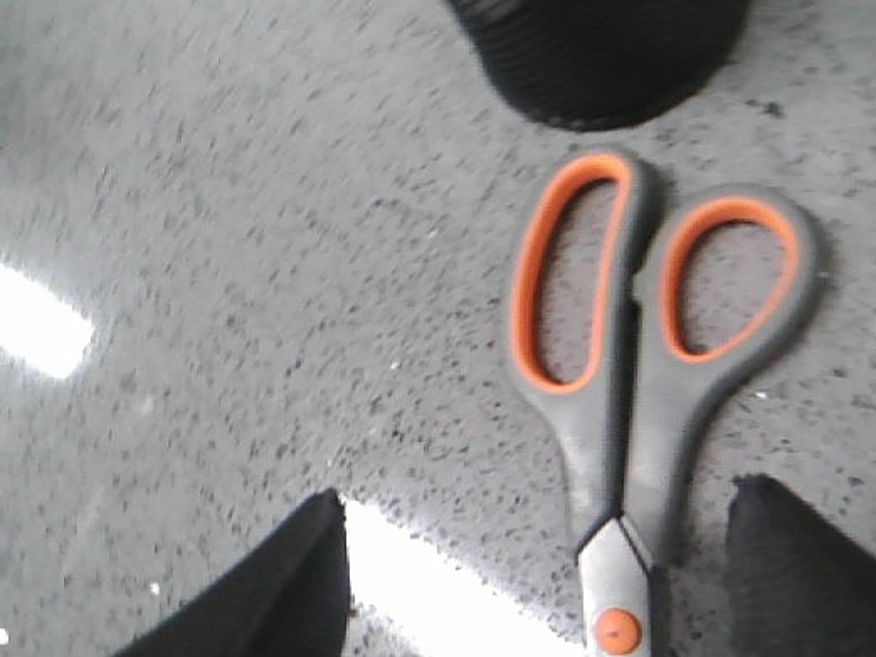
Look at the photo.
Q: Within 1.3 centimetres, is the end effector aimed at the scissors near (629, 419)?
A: No
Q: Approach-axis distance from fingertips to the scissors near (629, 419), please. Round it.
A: Roughly 8 centimetres ahead of the tips.
